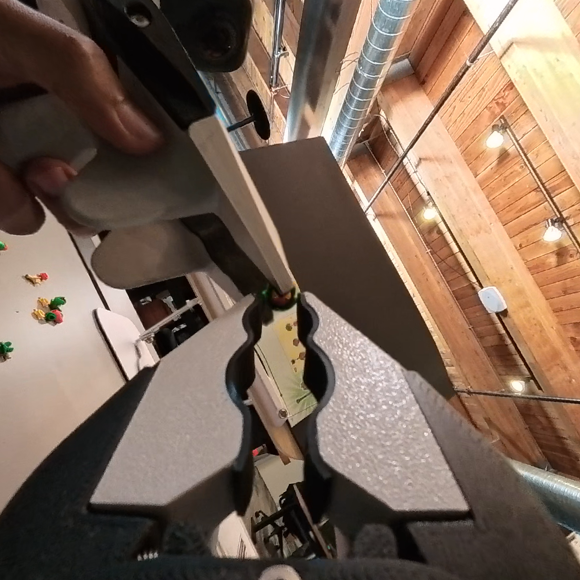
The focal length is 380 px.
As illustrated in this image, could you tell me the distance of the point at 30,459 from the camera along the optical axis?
195mm

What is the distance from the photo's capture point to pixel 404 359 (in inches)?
21.84

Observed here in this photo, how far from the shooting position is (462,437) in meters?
0.074

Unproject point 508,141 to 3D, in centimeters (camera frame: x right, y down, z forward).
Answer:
(174.9, -115.1, 322.9)

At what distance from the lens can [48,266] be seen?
37.4 centimetres

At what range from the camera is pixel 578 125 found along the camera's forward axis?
2396mm

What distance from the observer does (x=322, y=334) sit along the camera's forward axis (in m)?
0.107

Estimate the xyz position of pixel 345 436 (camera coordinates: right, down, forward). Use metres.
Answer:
(0.011, 0.030, 0.074)

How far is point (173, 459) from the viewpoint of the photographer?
0.068 m

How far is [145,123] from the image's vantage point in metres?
0.132

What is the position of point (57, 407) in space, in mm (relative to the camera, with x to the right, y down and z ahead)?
(-162, 84, 250)

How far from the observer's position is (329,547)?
3471 mm
